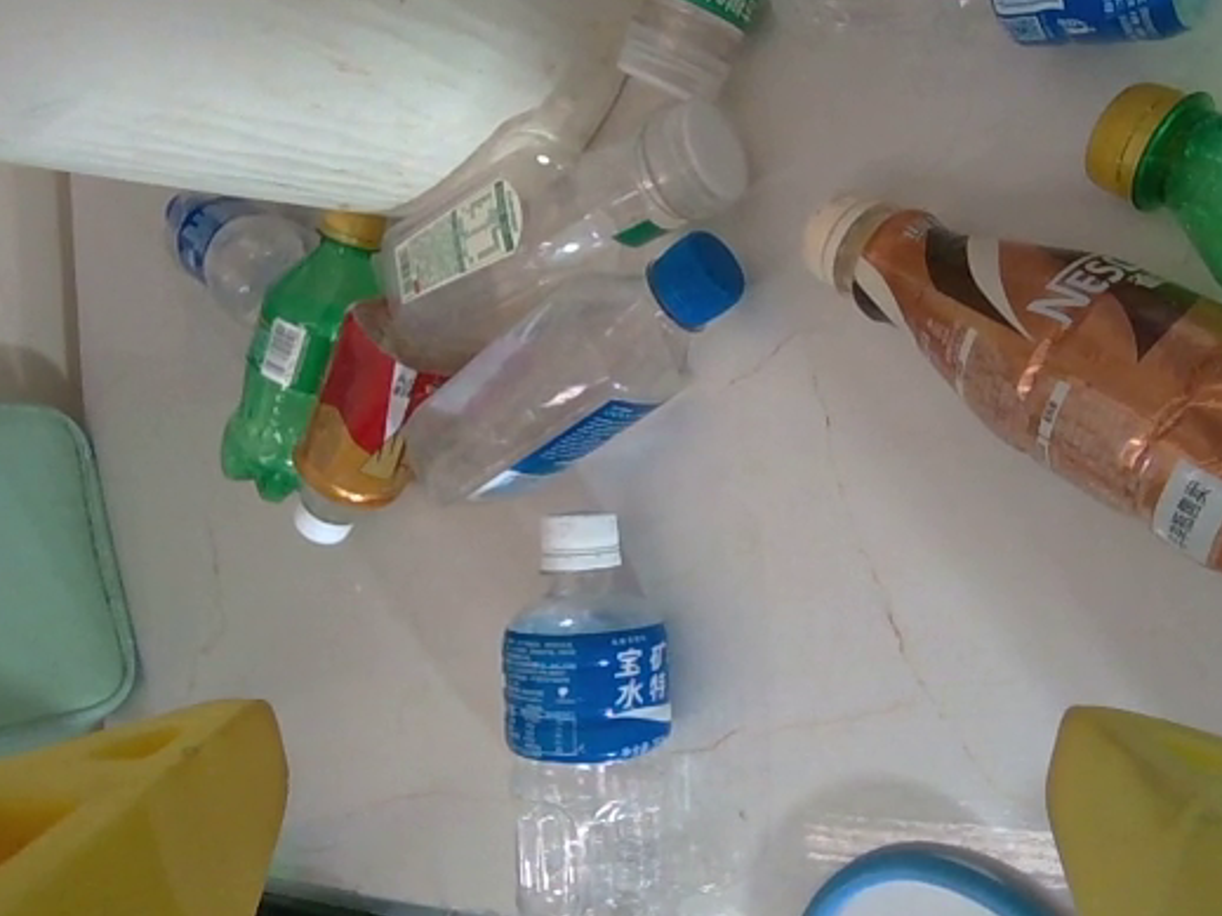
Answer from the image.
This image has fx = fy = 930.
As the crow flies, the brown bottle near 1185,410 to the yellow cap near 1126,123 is 83mm.
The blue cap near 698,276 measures 32mm across.
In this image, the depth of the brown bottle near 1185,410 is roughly 208mm.
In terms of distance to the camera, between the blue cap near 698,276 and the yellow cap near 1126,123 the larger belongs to the blue cap.
